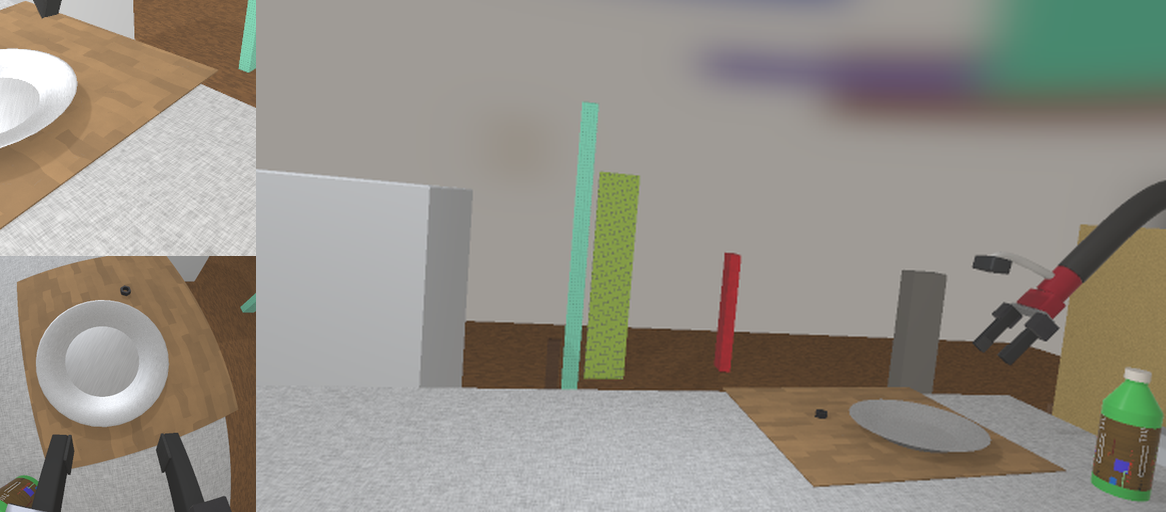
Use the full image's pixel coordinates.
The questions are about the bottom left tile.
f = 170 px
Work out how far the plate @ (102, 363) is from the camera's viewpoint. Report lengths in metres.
Roughly 0.283 m.
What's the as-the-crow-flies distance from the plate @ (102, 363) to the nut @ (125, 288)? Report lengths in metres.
I'd say 0.169 m.
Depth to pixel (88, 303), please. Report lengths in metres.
0.281 m from the camera.
